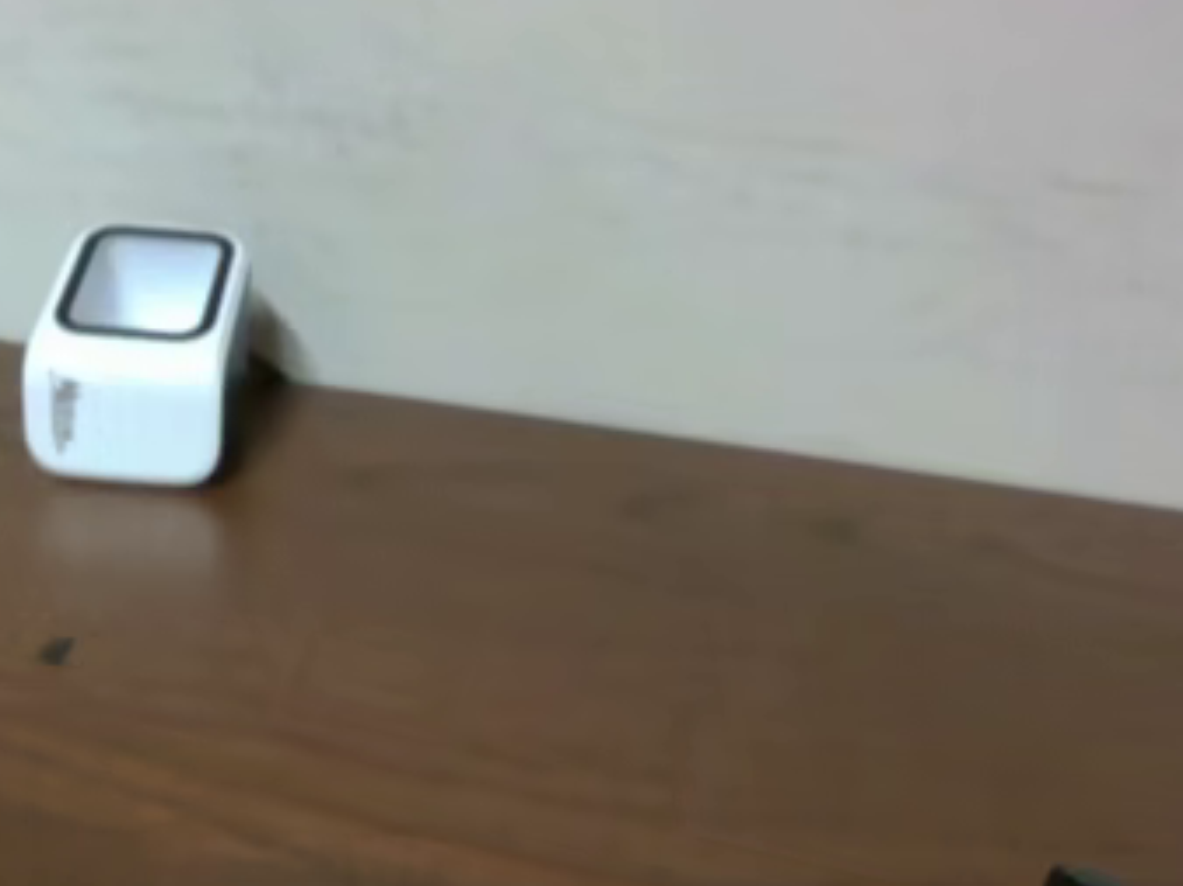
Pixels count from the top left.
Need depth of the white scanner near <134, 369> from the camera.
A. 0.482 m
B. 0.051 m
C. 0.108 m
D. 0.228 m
A. 0.482 m
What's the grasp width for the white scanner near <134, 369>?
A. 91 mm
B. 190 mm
A. 91 mm
